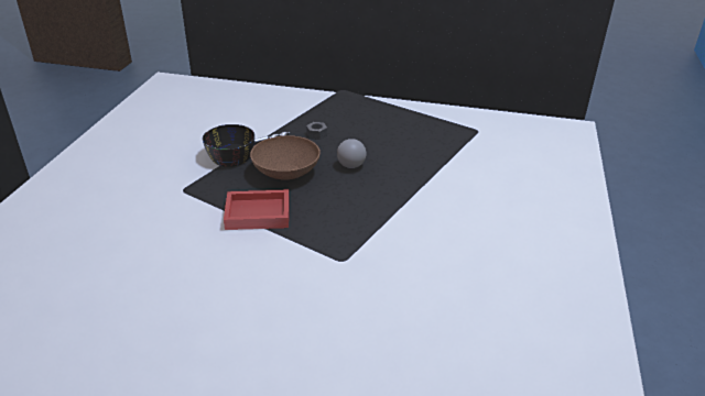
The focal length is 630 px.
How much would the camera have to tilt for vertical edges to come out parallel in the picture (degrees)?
35 degrees

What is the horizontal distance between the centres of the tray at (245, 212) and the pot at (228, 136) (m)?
0.208 metres

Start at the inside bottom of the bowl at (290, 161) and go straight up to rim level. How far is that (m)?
0.042 metres

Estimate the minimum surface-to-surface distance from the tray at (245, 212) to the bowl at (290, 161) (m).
0.031 metres

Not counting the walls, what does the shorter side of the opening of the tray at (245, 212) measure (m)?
0.068 metres

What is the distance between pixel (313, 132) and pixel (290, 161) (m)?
0.107 metres

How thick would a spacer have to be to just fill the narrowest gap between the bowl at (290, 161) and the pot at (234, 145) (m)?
0.013 metres

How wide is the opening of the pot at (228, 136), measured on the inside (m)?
0.099 metres

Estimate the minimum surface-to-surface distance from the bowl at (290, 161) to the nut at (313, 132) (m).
0.075 metres

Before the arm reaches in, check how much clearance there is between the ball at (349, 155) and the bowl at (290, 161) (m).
0.036 metres

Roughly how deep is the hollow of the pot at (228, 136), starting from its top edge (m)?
0.040 metres

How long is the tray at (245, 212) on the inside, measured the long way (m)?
0.093 metres

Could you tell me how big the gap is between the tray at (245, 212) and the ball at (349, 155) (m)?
0.134 metres

